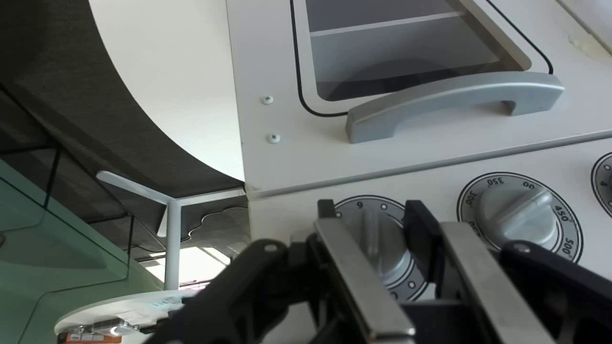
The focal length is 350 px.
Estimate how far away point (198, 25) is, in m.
0.48
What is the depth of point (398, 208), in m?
0.18
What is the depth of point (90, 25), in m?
1.22
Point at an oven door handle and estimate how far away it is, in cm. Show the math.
Pixel: (453, 104)
Endpoints: (346, 120), (561, 83)
Size in the image = sqrt((561 - 346)**2 + (120 - 83)**2) = 218 px
Physical size ~ 12.4 cm
Distance from the camera = focal length * physical size / size in the image = 350 * 12.4 / 218 = 19.9 cm
